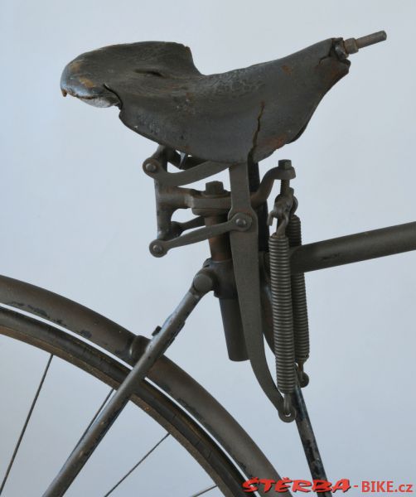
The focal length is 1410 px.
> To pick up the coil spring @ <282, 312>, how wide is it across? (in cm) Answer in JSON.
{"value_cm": 1.8}
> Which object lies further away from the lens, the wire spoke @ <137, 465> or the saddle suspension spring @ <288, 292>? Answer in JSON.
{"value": "wire spoke"}
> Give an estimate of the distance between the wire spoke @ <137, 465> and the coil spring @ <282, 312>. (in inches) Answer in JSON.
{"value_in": 12.6}
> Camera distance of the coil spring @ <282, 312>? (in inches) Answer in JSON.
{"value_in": 53.4}
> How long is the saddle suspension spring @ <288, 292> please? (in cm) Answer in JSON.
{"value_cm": 24.0}
